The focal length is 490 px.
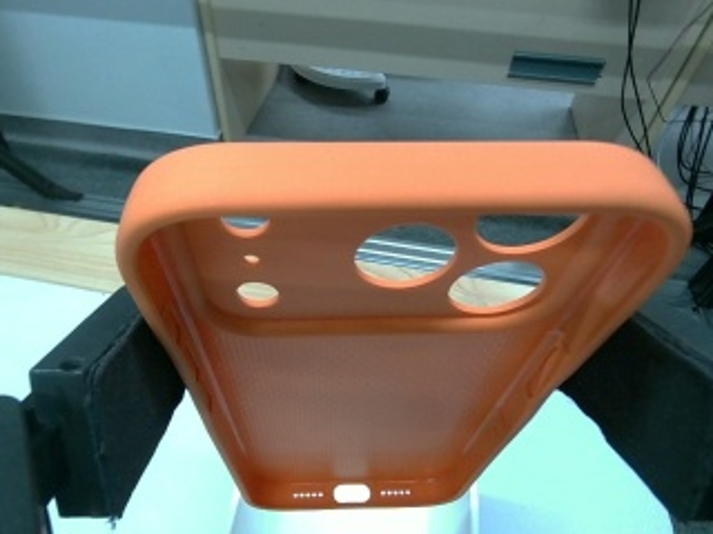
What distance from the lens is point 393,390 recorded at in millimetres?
102

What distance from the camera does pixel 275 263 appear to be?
7.2cm

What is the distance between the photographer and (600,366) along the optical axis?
0.285ft

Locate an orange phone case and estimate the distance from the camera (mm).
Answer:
(393, 368), 94 mm

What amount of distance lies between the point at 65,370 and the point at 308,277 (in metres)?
0.036

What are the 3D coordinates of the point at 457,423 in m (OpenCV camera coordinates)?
(0.025, 0.040, 0.124)

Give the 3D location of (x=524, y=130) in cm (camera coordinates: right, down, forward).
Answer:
(57.6, -47.2, 169.7)

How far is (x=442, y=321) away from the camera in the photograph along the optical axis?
3.36 inches

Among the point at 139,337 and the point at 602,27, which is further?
the point at 602,27

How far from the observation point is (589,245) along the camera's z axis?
7.1 centimetres

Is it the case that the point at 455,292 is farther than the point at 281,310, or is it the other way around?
the point at 455,292

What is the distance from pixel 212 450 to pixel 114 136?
1545mm

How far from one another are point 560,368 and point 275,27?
1344 mm

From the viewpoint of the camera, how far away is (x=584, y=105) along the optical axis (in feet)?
5.432

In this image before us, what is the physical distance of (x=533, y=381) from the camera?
3.74 inches

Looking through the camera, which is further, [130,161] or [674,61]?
[130,161]

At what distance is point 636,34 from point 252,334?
134.8 cm

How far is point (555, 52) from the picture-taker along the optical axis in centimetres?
118.8
